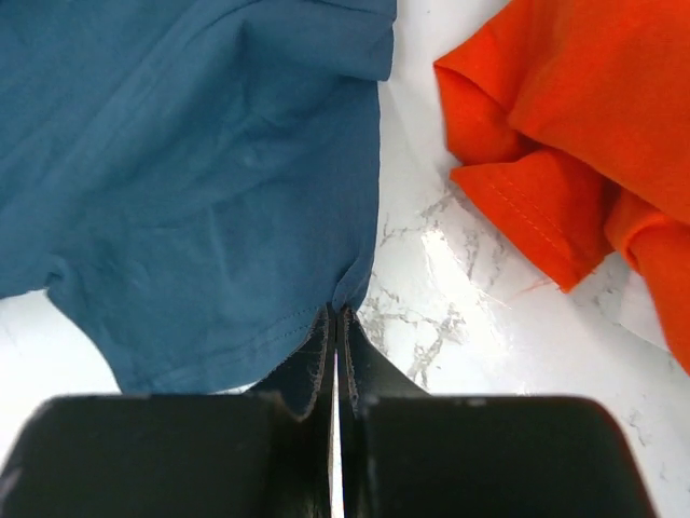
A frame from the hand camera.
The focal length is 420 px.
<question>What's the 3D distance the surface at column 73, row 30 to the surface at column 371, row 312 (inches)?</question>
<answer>8.5 inches</answer>
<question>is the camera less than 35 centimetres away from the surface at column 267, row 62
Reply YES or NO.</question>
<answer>YES</answer>
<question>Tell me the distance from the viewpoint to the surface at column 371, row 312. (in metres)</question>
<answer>0.217 metres</answer>
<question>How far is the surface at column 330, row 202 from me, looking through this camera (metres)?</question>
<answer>0.220 metres</answer>
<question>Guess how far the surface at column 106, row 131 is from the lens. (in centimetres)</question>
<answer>21.8 centimetres</answer>
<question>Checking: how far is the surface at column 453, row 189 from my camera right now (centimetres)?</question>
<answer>20.9 centimetres</answer>
